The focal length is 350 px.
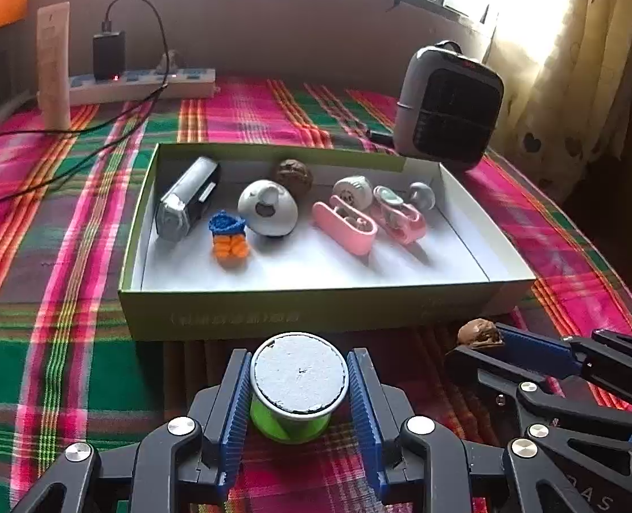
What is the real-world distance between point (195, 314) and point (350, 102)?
0.473 m

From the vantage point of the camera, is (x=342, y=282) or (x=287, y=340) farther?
(x=342, y=282)

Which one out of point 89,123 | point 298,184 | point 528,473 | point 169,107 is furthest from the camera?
point 169,107

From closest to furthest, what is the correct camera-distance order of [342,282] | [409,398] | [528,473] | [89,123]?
[528,473]
[409,398]
[342,282]
[89,123]

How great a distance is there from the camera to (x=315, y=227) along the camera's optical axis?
24.4 centimetres

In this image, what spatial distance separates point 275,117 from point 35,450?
0.397 m

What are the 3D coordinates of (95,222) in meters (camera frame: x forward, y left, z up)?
(0.204, 0.150, 0.025)

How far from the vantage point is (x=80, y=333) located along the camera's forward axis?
144 millimetres

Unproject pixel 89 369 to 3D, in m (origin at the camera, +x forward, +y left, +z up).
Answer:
(0.133, 0.106, -0.052)

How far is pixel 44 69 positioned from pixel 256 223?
0.979ft

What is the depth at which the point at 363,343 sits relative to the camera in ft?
0.587

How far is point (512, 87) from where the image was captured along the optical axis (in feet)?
2.157

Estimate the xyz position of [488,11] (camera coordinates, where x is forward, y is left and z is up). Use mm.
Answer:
(587, -404, 566)

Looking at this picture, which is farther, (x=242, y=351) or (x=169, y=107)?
(x=169, y=107)

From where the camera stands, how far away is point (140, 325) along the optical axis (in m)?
0.141

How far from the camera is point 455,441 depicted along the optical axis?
70 mm

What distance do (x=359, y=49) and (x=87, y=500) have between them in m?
0.706

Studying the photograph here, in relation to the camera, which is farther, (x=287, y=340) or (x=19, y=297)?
(x=19, y=297)

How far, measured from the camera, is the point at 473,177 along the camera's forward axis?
1.291 feet

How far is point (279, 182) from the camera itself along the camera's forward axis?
0.246m

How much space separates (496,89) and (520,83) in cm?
48.4

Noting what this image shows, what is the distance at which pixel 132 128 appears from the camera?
31.1cm

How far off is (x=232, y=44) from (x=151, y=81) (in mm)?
205
